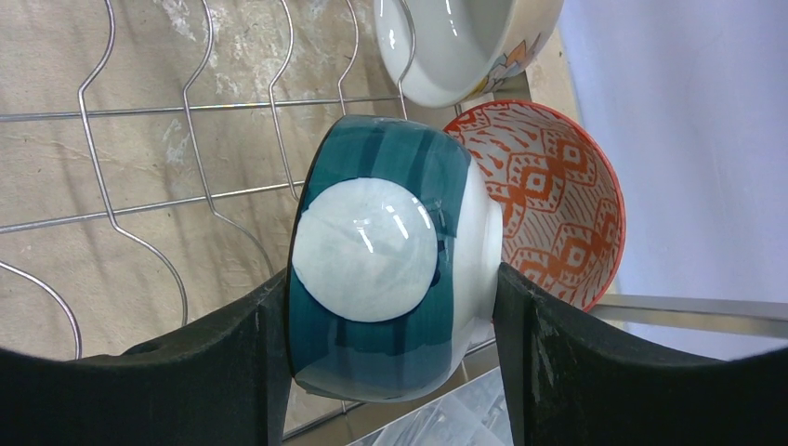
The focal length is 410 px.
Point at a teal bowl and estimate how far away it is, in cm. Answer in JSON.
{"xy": [382, 269], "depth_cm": 11.1}
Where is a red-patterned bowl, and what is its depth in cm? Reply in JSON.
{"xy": [557, 214], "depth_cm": 23.4}
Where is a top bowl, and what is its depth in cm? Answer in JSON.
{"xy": [456, 46], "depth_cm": 22.7}
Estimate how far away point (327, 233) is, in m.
0.111
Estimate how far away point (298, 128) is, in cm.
25.1
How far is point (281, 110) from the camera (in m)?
0.246
